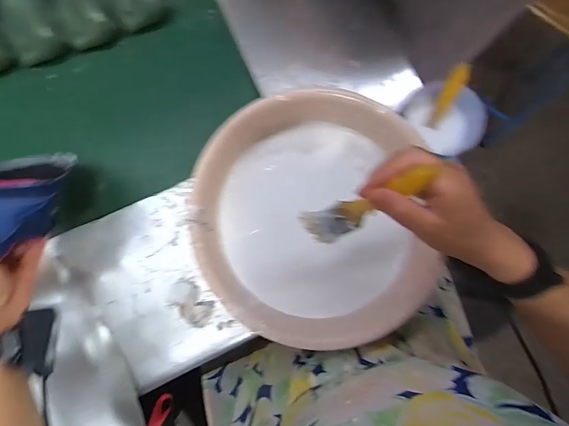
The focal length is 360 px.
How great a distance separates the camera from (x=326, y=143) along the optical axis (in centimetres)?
49.7

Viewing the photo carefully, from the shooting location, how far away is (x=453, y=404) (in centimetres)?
28.9

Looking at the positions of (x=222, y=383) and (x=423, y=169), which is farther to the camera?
(x=222, y=383)

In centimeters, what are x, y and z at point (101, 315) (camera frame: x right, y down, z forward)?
(-26.2, 14.8, 51.8)

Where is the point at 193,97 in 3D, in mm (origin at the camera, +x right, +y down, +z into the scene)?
(-142, -179, 563)

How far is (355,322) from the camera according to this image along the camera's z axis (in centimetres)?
44.1

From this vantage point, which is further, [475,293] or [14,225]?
[475,293]

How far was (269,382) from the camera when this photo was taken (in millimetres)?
509

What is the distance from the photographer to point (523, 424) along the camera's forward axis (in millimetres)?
263

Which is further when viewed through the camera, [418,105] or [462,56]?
[462,56]

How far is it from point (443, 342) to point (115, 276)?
0.480m

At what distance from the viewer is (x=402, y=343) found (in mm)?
517

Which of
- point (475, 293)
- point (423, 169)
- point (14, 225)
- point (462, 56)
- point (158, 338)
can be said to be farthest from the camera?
point (462, 56)

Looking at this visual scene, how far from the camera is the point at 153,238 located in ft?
1.763

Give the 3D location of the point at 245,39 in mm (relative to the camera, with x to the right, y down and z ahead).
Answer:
(-69, -304, 632)

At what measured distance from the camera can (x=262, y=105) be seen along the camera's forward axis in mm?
442

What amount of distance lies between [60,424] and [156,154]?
1.317 feet

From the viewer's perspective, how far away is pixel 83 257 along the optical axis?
52.6cm

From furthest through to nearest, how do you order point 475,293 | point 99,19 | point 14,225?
point 99,19 → point 475,293 → point 14,225

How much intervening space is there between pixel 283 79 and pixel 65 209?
0.412 meters

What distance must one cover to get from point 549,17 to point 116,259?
138.4cm

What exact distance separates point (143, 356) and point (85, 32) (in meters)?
0.516

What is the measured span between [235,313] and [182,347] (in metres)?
0.162
